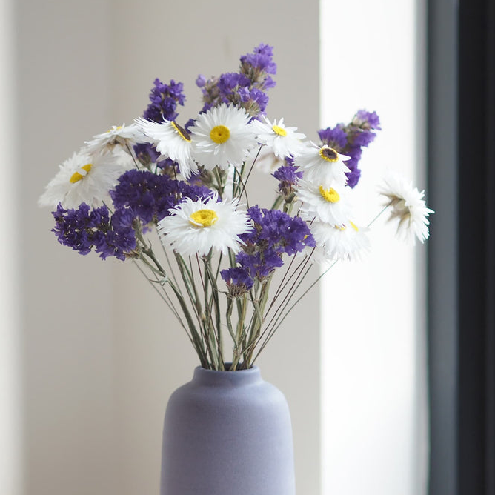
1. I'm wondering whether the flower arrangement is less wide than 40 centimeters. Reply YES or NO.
YES
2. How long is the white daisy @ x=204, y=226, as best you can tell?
Approx. 5.3 centimeters
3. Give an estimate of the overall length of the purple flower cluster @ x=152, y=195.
Approx. 5.9 centimeters
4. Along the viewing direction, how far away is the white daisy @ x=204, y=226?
Approx. 86.3 centimeters
